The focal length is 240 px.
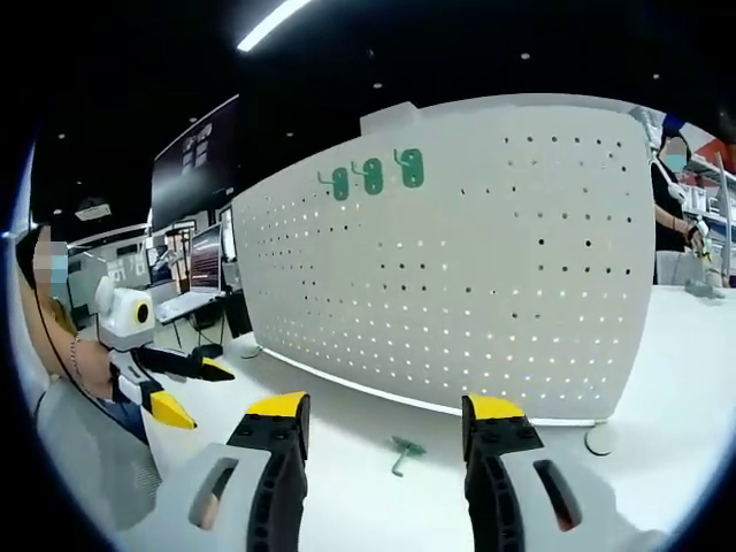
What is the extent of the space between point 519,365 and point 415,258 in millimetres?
173

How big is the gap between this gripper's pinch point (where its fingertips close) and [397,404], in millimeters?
240

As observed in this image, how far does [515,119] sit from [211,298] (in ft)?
2.86

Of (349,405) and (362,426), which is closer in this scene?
(362,426)

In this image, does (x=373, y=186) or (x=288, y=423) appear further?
(x=373, y=186)

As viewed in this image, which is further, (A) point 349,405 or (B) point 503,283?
(A) point 349,405

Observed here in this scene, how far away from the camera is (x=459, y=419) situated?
280mm

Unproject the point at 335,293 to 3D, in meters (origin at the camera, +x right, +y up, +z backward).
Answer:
(-0.067, -0.016, -0.350)

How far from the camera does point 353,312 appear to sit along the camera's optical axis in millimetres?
340

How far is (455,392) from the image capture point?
0.28 meters

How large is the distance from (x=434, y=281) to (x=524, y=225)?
0.12 metres

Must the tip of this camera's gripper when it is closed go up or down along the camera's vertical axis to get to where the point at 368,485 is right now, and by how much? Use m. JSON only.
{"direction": "down", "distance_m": 0.161}

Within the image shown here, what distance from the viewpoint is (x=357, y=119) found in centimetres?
274.8

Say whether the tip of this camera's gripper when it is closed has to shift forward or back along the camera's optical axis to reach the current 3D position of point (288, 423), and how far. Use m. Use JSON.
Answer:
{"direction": "back", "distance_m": 0.056}

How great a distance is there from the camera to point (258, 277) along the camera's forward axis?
464 mm

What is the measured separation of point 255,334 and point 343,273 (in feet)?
1.17

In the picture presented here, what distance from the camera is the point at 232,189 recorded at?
56.4 cm

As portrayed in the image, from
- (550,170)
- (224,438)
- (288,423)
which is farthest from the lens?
(224,438)

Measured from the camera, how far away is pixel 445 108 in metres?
2.22

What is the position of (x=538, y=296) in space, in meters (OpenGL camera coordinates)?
(0.159, -0.013, -0.209)

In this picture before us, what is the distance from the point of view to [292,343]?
44.8 centimetres

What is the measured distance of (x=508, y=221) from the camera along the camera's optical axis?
20.9 centimetres

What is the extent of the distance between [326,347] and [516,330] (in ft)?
0.97

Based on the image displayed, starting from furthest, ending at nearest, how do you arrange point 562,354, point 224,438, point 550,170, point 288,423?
point 224,438, point 562,354, point 550,170, point 288,423

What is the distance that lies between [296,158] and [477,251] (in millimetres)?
4306

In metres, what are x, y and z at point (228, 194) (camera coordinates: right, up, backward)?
(-0.445, 0.256, -0.575)

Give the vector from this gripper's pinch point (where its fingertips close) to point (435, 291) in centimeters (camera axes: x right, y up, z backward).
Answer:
(5.0, 4.6, -14.1)
